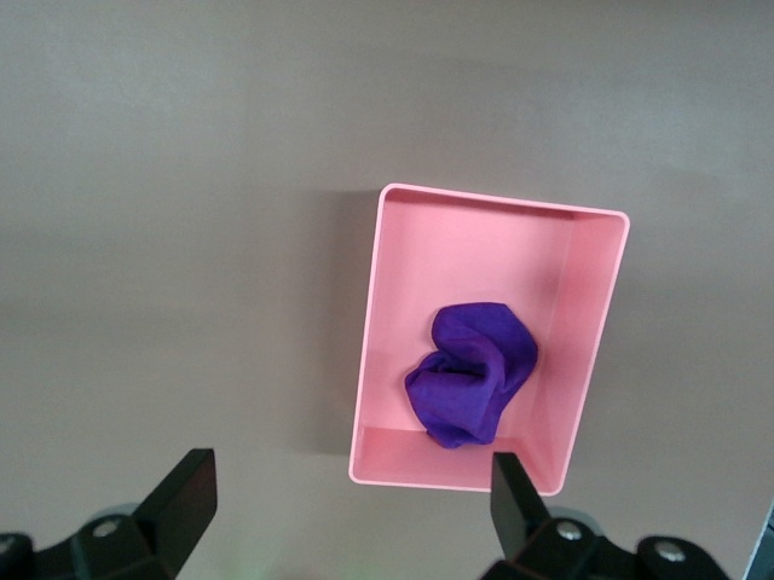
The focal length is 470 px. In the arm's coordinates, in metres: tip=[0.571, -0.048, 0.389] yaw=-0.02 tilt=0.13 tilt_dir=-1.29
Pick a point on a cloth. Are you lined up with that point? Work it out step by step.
Cloth: at (461, 389)
Spot straight below the gripper: (363, 262)
Offset right in the image ≈ 0.108 m
Offset up in the image ≈ -0.141 m
Image right, in the arm's axes = (cos(yaw), sin(yaw)) = (cos(-0.02), sin(-0.02)) = (1.000, -0.020)
Image up, in the arm's axes = (-sin(yaw), cos(yaw)) = (0.020, 1.000)
Move = offset right * image right + offset up * image up = 0.108 * (1.000, -0.020) + (-0.141) * (0.020, 1.000) = (0.105, -0.143) m
Goal = tip + move = (0.571, -0.048) + (0.105, -0.143) = (0.676, -0.191) m
Length of the move = sqrt(0.105^2 + (-0.143)^2) = 0.177 m
Lined up (within 0.02 m)? 0.177 >= 0.02, so no
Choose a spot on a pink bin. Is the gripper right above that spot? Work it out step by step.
Pink bin: at (448, 247)
Spot straight below the gripper: (363, 262)
Offset right in the image ≈ 0.099 m
Offset up in the image ≈ 0.016 m
Image right, in the arm's axes = (cos(yaw), sin(yaw)) = (cos(-0.02), sin(-0.02)) = (1.000, -0.020)
Image up, in the arm's axes = (-sin(yaw), cos(yaw)) = (0.020, 1.000)
Move = offset right * image right + offset up * image up = 0.099 * (1.000, -0.020) + 0.016 * (0.020, 1.000) = (0.099, 0.014) m
Goal = tip + move = (0.571, -0.048) + (0.099, 0.014) = (0.670, -0.034) m
Length of the move = sqrt(0.099^2 + 0.014^2) = 0.100 m
Lined up (within 0.02 m)? 0.100 >= 0.02, so no
